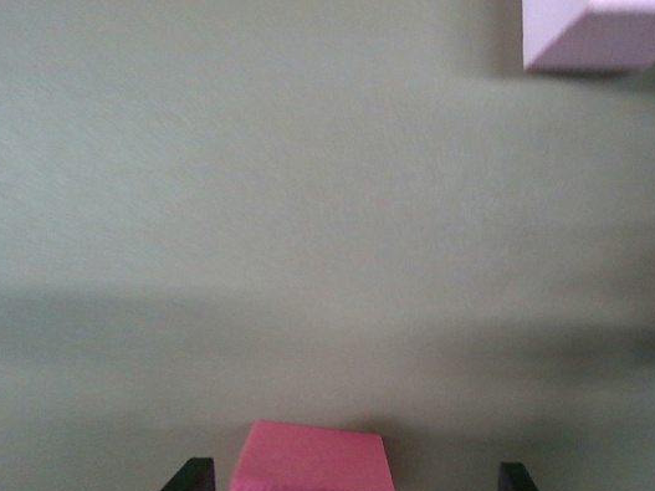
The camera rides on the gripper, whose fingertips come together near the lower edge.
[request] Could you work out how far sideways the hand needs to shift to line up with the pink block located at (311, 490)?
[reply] 0.016 m to the left
